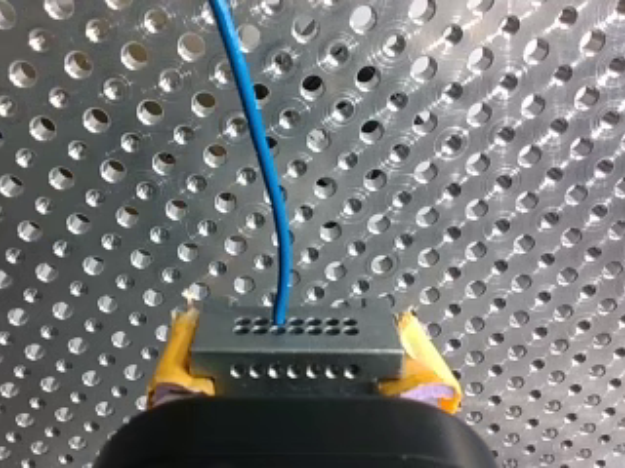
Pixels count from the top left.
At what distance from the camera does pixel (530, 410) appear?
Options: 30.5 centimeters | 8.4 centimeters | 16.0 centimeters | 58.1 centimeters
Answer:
30.5 centimeters
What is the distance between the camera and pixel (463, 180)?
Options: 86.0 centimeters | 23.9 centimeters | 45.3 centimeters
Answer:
23.9 centimeters
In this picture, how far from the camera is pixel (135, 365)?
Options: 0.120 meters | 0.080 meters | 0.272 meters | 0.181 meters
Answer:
0.272 meters
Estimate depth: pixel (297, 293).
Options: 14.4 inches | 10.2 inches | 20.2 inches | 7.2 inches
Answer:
10.2 inches
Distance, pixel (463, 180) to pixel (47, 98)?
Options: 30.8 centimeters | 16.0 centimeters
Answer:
16.0 centimeters
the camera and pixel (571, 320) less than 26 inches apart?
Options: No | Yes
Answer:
Yes
